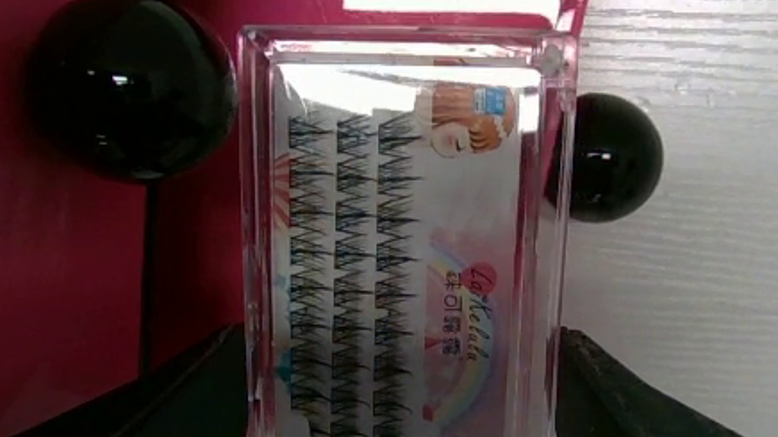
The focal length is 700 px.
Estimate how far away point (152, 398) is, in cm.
10.1
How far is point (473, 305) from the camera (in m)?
0.140
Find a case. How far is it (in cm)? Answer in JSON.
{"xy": [402, 236], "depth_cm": 13.8}
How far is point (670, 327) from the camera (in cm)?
19.8
